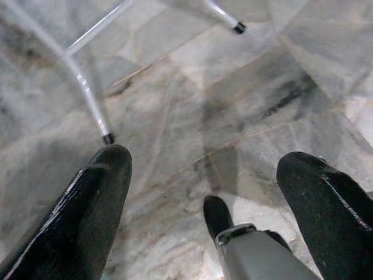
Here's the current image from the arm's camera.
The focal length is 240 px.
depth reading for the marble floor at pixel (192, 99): 680 millimeters
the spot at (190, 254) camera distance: 627 millimeters
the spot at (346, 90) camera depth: 654 millimeters
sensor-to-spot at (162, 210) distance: 643 millimeters
